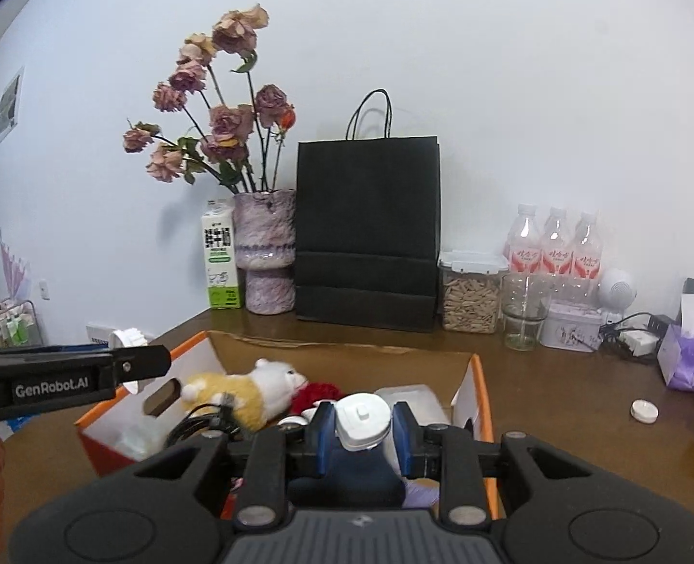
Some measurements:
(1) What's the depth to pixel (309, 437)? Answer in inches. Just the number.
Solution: 3.7
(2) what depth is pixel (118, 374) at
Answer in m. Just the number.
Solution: 0.125
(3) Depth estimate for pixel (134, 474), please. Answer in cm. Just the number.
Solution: 6.0
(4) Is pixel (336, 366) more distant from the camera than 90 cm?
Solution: No
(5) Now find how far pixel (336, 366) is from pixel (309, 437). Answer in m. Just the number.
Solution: 0.307
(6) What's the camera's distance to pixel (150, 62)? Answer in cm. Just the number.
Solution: 77.6
